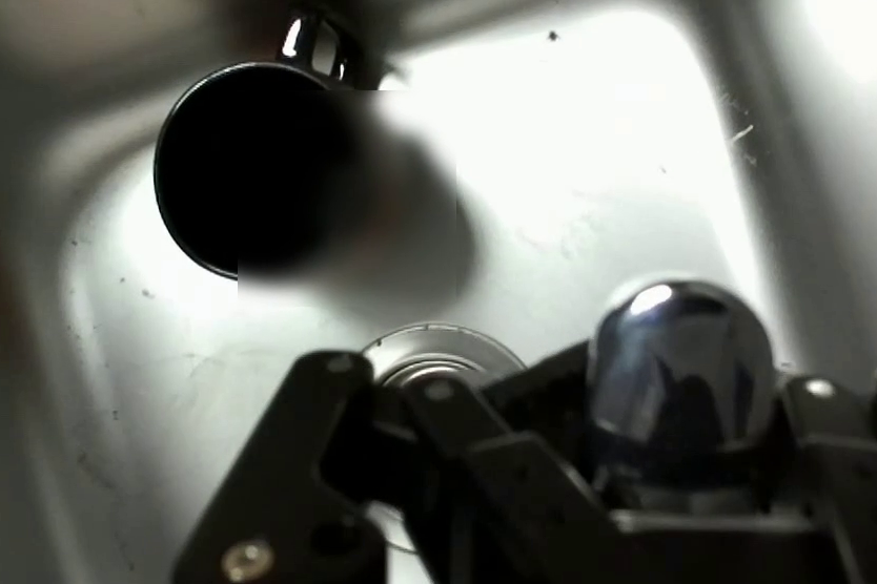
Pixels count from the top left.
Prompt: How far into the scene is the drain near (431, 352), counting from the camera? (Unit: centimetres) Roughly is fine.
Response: Approximately 40 centimetres

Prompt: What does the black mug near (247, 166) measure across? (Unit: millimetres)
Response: Approximately 70 millimetres

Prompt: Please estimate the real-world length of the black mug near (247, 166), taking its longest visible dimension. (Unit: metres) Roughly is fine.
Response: Approximately 0.12 metres

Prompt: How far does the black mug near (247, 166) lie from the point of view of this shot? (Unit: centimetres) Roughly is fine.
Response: Approximately 31 centimetres

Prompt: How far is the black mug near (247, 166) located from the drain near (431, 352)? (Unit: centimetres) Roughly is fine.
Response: Approximately 14 centimetres

